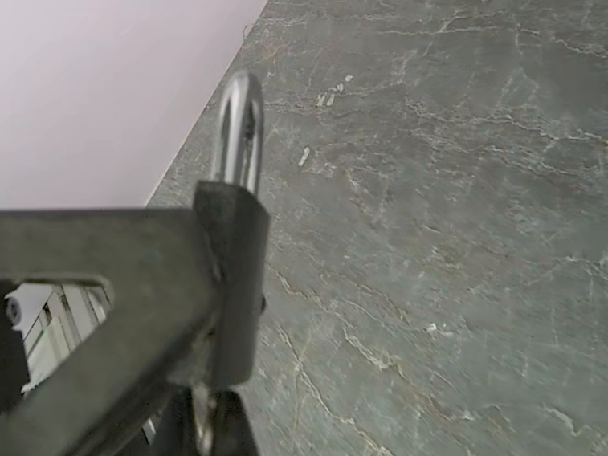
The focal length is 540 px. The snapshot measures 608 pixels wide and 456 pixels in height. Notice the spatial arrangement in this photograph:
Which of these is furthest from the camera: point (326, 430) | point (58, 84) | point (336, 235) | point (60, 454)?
point (58, 84)

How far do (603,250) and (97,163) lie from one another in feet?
1.519

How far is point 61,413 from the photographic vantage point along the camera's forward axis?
76 millimetres

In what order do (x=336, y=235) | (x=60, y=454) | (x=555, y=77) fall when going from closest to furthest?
(x=60, y=454) < (x=555, y=77) < (x=336, y=235)

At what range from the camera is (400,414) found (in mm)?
340

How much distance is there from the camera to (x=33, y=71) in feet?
1.608

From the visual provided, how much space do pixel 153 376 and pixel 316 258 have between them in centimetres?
33.0

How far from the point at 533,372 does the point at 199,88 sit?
42.6 cm

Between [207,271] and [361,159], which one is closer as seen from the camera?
[207,271]

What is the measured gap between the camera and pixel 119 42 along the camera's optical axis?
0.526 m

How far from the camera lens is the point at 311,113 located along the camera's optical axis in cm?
45.4

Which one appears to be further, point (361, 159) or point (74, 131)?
point (74, 131)

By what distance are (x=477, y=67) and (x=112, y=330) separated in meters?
0.343

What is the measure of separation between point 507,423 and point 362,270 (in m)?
0.112

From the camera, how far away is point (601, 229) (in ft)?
0.996

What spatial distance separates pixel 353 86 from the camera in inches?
17.00

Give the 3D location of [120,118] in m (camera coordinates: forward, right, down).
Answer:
(0.562, -0.202, -0.112)

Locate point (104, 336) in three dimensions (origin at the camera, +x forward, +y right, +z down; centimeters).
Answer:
(7.7, -2.9, 1.4)

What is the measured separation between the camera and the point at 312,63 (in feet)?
1.542

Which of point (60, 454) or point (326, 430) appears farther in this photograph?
point (326, 430)

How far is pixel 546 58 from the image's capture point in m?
0.343

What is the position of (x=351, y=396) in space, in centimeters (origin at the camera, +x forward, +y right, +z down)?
(36.3, 2.4, 9.1)

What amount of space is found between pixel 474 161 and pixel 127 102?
369 millimetres
